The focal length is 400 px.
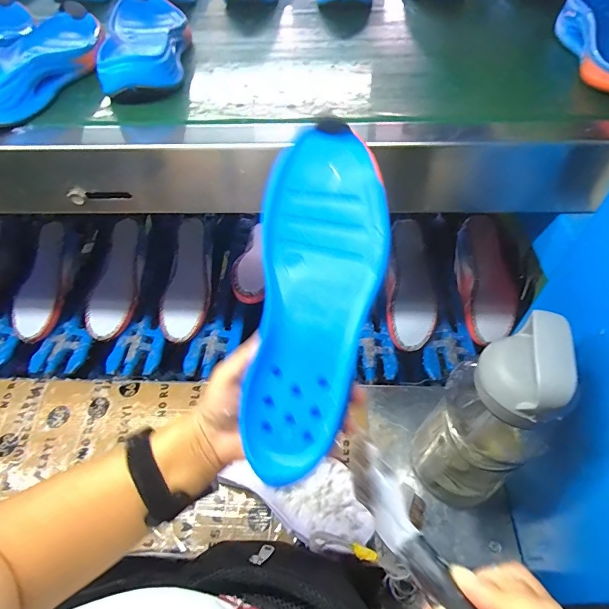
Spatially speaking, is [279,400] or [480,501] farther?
[480,501]

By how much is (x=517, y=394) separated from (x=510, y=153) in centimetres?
28.1

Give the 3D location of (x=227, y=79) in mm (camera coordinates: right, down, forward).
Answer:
(-91, -266, 464)

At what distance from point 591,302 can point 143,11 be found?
2.243 ft

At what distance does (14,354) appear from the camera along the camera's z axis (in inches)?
29.35

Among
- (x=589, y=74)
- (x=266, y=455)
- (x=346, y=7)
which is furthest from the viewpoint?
(x=346, y=7)

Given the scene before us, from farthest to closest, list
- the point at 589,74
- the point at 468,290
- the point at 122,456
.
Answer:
the point at 468,290 > the point at 589,74 > the point at 122,456

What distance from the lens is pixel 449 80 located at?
2.343 ft

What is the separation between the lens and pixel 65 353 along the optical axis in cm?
73.7

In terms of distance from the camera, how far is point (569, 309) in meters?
0.386

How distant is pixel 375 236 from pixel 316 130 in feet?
0.301

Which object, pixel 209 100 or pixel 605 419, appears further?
pixel 209 100

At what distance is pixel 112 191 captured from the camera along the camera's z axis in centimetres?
41.8

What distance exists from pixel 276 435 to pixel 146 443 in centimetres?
12.0

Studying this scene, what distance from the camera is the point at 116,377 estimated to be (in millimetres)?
680

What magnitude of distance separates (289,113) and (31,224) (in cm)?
68.8

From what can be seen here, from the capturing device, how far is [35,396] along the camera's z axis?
64.6 centimetres

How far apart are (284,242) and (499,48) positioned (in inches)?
24.97

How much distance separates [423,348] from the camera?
0.714 meters

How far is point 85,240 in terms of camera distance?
825 mm

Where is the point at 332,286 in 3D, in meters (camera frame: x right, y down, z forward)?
(0.022, -0.015, 0.315)

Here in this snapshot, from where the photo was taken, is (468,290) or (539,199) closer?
(539,199)

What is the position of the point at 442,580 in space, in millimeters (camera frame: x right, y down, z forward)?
(64, 128, 183)
